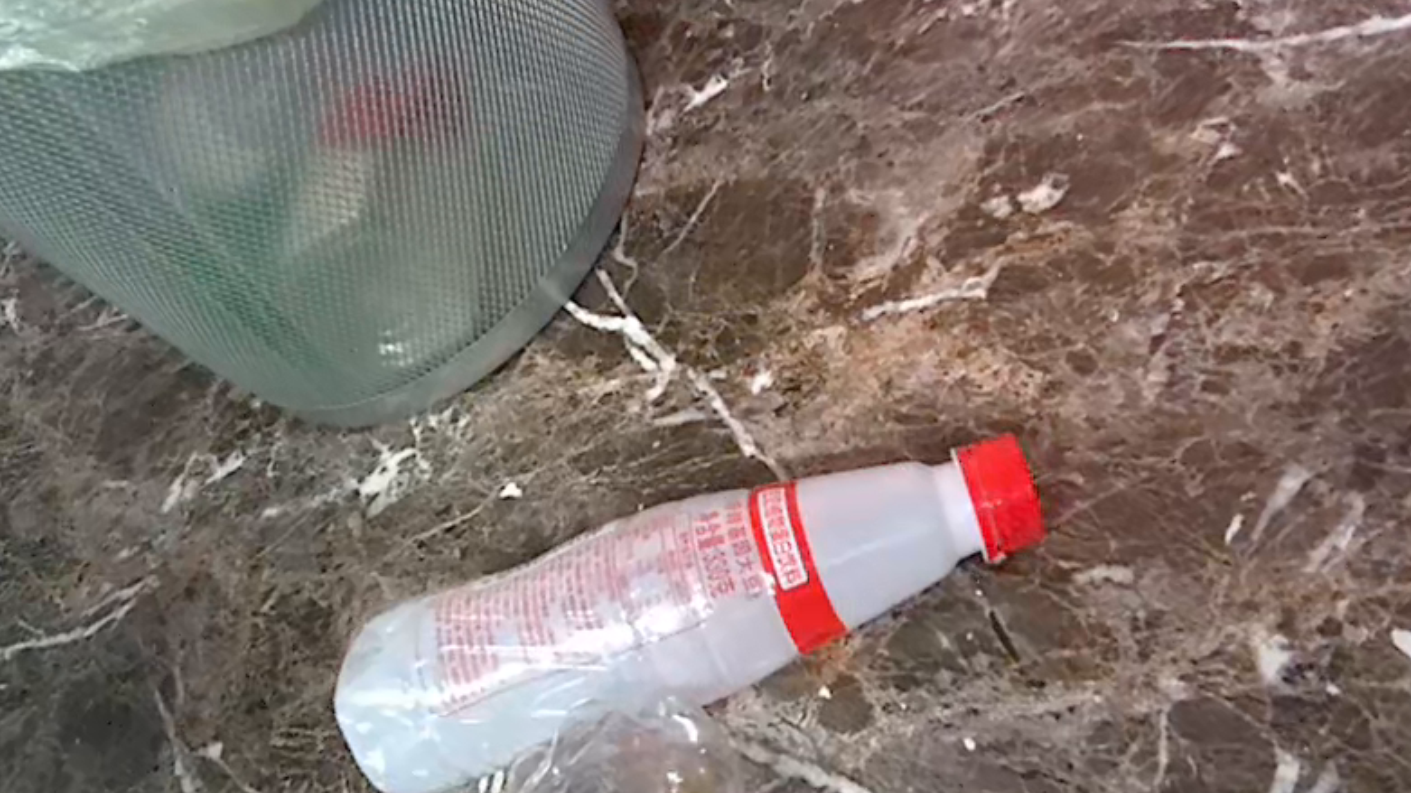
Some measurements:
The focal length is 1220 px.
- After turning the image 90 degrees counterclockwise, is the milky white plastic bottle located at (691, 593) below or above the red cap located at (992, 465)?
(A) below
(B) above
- (A) below
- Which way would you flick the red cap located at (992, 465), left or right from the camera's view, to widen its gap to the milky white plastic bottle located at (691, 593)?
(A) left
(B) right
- (B) right
